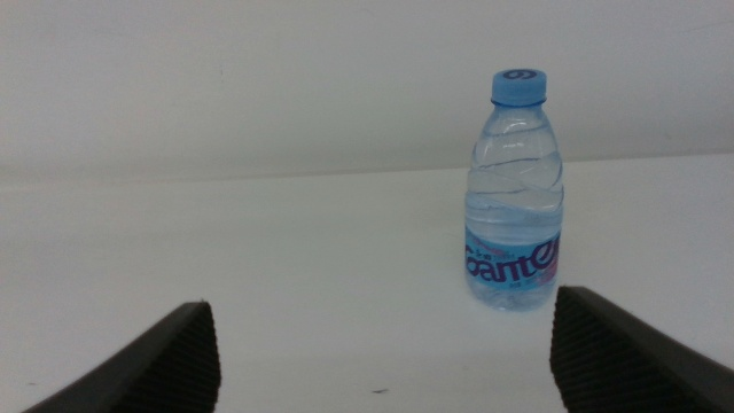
Measured in real life, the narrower of the bottle and the blue cap at <518, 84> is the blue cap.
the on-screen vertical direction for getting the bottle to the blue cap at <518, 84> is up
The direction the blue cap at <518, 84> must move sideways to be horizontally centred in the image is left.
